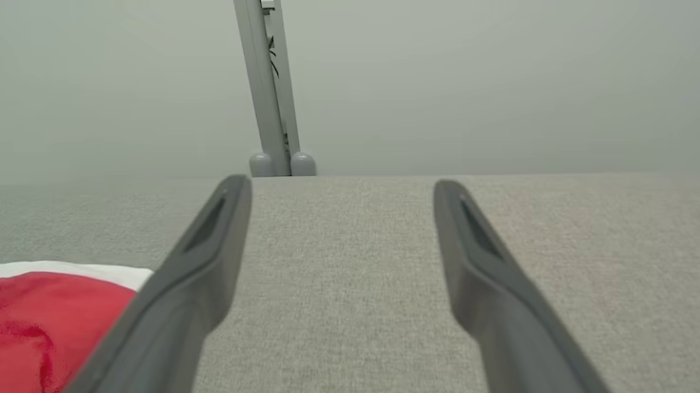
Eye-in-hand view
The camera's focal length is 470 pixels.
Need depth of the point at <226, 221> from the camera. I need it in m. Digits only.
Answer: 0.088
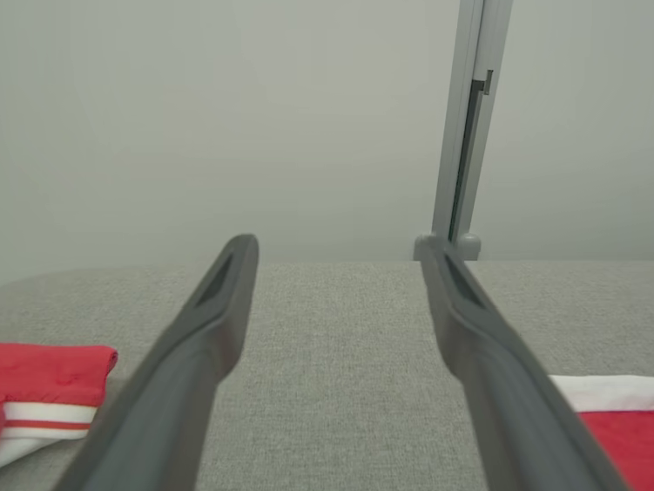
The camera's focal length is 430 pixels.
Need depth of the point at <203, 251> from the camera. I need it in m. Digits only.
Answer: 0.729
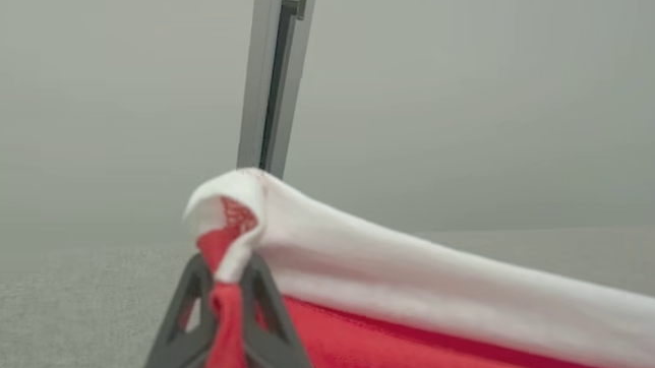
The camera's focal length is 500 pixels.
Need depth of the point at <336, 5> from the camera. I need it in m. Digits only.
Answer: 0.574
